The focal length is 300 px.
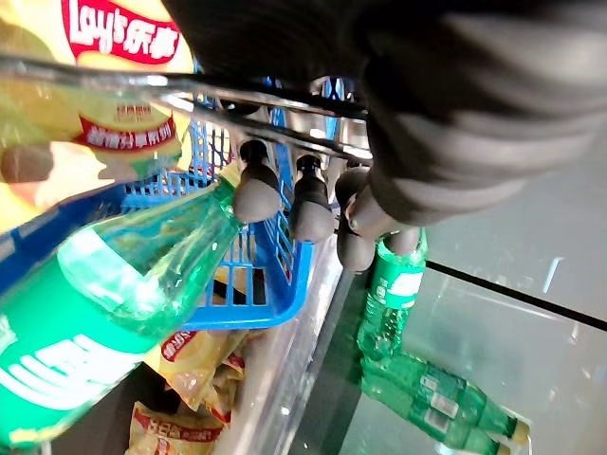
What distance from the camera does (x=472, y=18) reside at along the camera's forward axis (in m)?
0.040

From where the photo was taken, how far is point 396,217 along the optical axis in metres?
0.081

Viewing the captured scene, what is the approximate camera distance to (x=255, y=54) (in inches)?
2.90

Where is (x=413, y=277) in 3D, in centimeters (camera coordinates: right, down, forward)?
(12.1, 3.9, 35.0)

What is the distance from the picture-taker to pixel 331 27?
0.058 meters

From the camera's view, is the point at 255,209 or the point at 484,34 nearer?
the point at 484,34

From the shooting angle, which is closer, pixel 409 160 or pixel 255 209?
pixel 409 160

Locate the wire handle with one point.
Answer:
[190, 90]

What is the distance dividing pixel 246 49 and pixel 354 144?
2.11 inches

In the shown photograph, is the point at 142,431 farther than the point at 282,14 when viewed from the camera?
Yes

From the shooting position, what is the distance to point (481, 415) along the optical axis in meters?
0.373

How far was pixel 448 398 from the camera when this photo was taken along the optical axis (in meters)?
0.385

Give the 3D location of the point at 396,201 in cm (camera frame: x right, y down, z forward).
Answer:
(2.2, -1.1, 7.5)

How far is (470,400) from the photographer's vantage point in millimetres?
378

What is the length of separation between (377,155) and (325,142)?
0.049 meters

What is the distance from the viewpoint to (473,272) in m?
0.479

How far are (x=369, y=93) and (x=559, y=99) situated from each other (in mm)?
30

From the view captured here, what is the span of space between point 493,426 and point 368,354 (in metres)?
0.170
